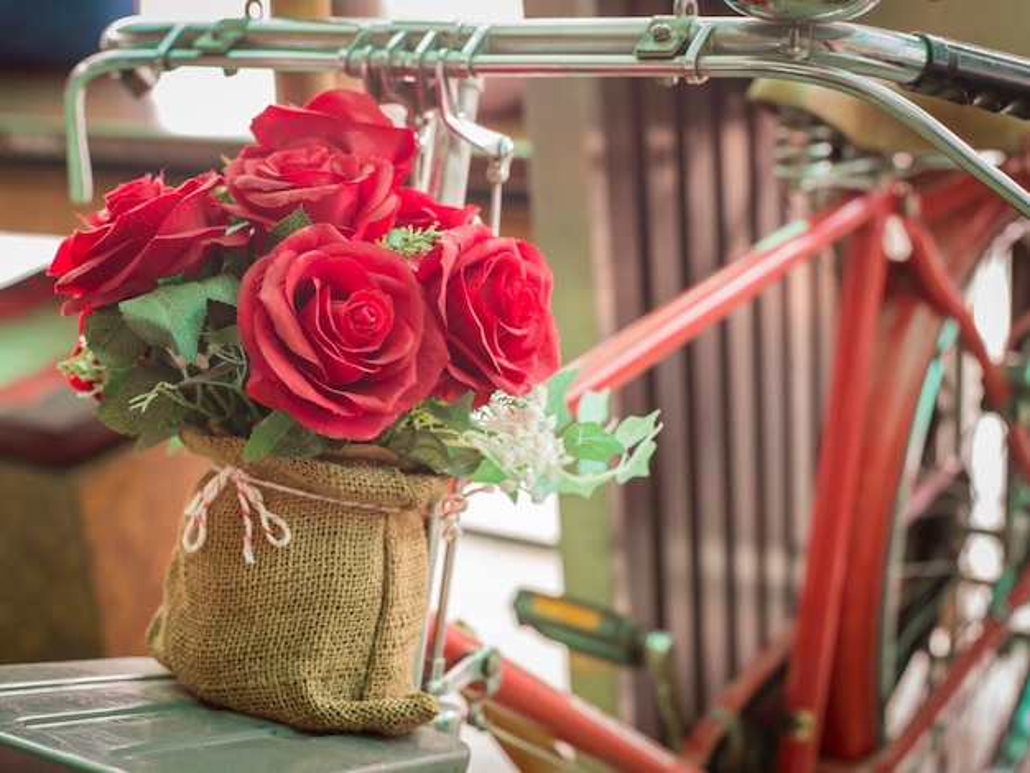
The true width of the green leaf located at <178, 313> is 35mm.
